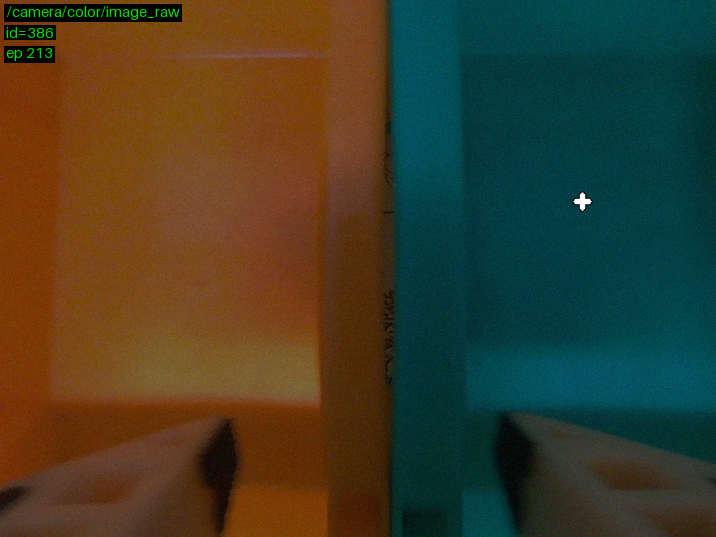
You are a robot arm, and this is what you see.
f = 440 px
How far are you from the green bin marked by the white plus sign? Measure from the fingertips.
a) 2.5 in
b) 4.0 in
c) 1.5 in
b

